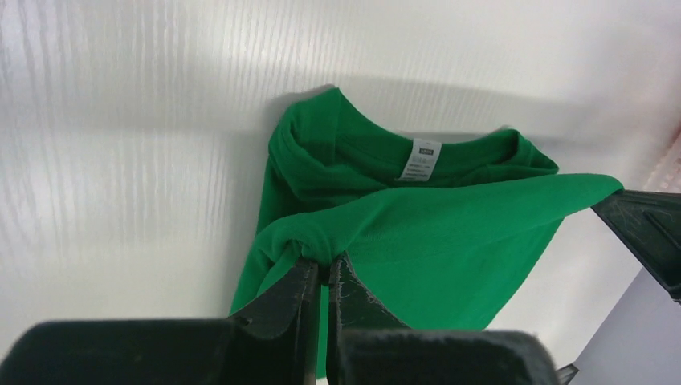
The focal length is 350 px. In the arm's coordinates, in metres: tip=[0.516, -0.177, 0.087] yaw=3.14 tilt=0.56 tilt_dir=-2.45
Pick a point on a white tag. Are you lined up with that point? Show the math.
White tag: at (420, 160)
Where the gripper would land: (286, 195)
Gap right in the picture: about 0.093 m
Gap up in the picture: about 0.004 m
Picture right, in the arm's axes = (cos(yaw), sin(yaw)) = (cos(3.14), sin(3.14)) = (-1.000, 0.002)
Picture up, in the arm's axes = (-sin(yaw), cos(yaw)) = (-0.002, -1.000)
Move = gap right * picture right + gap up * picture up = 0.093 * (-1.000, 0.002) + 0.004 * (-0.002, -1.000) = (-0.093, -0.004) m
New position = tip + move = (0.516, -0.177) + (-0.093, -0.004) = (0.423, -0.181) m
Distance to move = sqrt((-0.093)^2 + (-0.004)^2) = 0.093 m
Lined up (within 0.02 m)? 0.093 >= 0.02, so no
